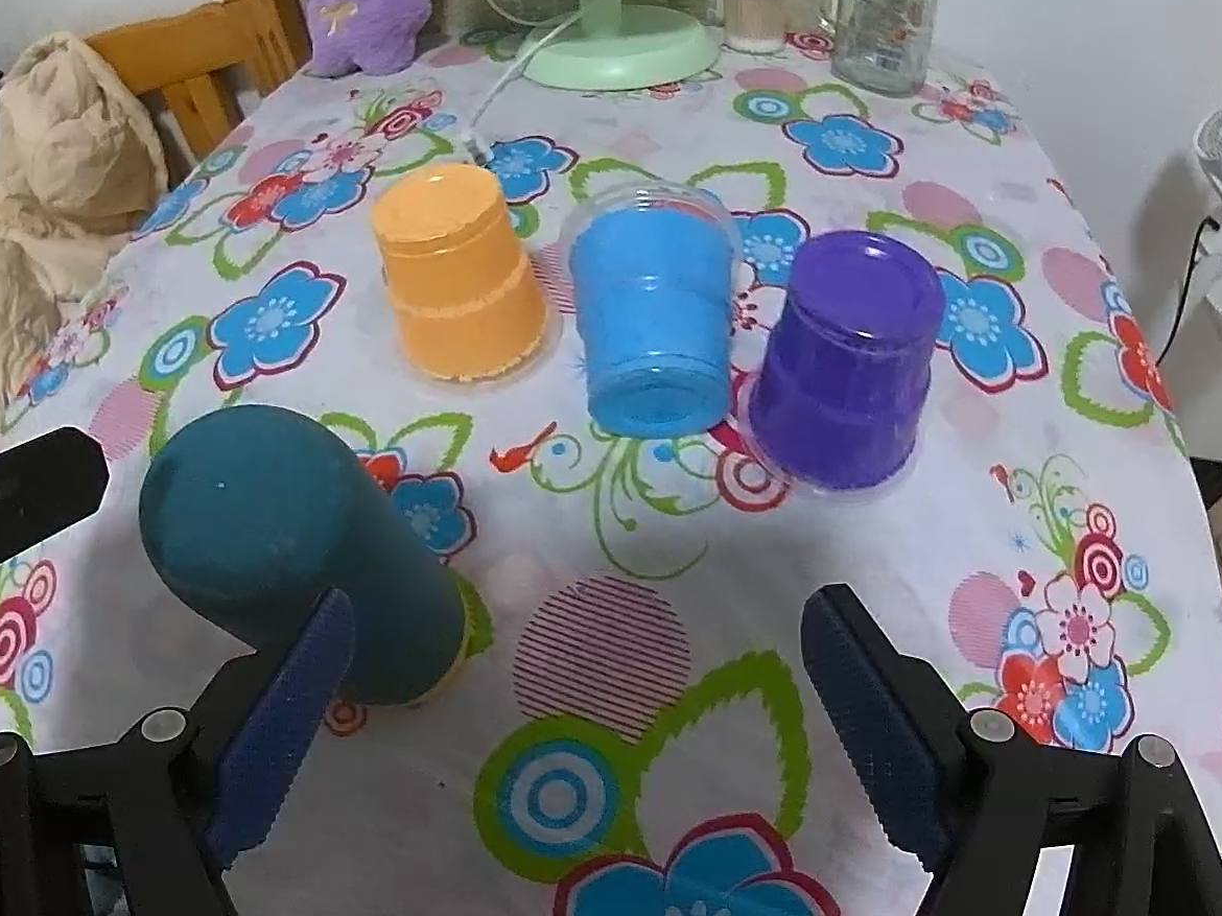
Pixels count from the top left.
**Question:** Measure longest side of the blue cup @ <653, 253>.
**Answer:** 10.0cm

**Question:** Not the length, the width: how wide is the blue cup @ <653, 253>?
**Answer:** 5.8cm

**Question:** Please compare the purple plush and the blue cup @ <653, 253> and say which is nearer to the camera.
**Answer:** the blue cup

